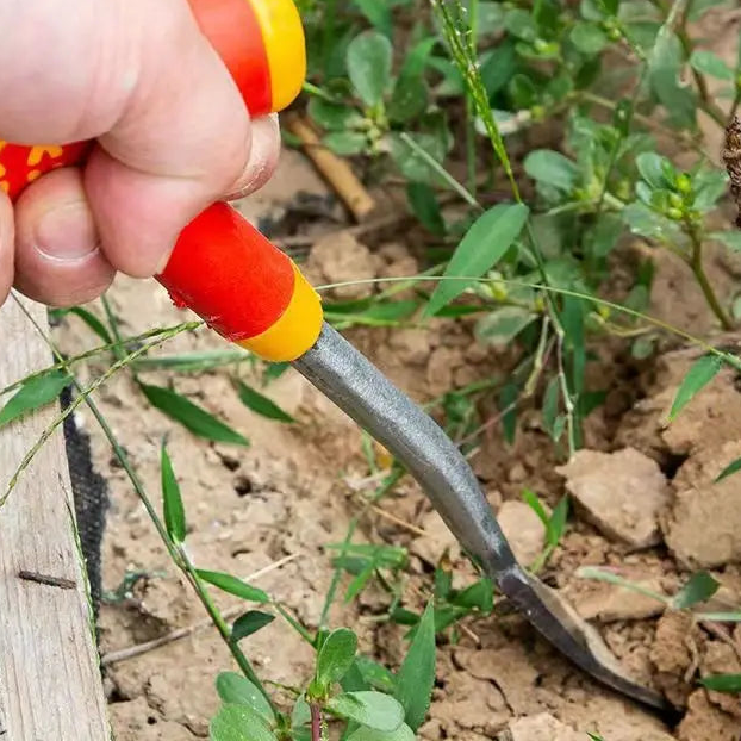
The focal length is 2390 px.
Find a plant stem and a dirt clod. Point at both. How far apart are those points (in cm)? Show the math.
Plant stem: pixel (159, 523), depth ~ 53.1 cm
Dirt clod: pixel (734, 508), depth ~ 58.5 cm
Difference in the image plane ~ 13.6 cm
Depth difference = 58.5 - 53.1 = 5.4 cm
Total distance = sqrt(difference in the image plane**2 + depth difference**2) = sqrt(13.6**2 + 5.4**2) = 14.6 cm
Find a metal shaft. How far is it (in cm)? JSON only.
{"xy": [455, 499], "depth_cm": 53.8}
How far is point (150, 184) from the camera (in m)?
0.44
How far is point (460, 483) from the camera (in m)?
0.54
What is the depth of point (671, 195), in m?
0.58
